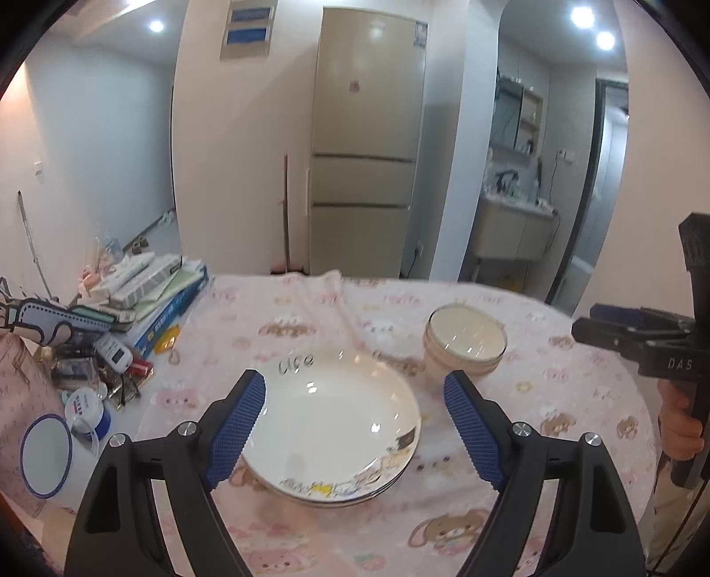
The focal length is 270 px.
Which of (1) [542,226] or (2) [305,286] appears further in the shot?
(1) [542,226]

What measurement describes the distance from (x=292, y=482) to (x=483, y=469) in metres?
0.208

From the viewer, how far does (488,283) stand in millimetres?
2278

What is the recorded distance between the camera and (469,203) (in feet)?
4.822

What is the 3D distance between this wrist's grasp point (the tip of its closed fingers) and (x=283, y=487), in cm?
16.1

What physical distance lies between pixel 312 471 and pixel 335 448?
0.150 ft

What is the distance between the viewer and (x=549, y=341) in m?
0.481

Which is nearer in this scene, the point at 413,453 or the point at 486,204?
the point at 413,453

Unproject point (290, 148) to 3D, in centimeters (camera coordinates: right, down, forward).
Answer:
(-38.2, -90.4, 141.6)

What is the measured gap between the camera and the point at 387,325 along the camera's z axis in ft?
1.613

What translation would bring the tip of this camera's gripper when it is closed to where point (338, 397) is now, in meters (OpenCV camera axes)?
(-0.021, 0.090, 0.205)

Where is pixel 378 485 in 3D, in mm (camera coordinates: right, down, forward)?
(22, 169, 206)

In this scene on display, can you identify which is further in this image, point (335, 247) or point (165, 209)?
point (165, 209)

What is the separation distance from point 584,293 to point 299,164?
1.482 metres

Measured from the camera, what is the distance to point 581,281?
191.3cm

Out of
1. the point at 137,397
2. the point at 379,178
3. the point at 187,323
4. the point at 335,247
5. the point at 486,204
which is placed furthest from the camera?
the point at 486,204

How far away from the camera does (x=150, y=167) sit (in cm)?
248.0

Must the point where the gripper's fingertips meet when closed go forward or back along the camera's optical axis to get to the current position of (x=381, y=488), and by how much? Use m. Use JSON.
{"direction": "forward", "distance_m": 0.073}

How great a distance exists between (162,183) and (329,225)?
3.251m

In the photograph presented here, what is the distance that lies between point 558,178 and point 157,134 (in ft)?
14.878

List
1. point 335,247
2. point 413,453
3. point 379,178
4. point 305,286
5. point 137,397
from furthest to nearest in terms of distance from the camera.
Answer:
point 335,247 → point 379,178 → point 305,286 → point 137,397 → point 413,453

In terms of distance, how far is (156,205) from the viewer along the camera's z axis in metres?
2.849

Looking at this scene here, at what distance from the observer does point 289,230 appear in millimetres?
1595

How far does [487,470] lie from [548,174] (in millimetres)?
2579

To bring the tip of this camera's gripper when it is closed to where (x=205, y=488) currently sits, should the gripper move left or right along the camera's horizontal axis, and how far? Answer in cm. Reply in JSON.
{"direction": "left", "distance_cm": 3.9}

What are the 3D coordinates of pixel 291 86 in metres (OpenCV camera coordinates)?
(-0.384, -1.287, 1.241)

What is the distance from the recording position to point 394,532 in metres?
0.197
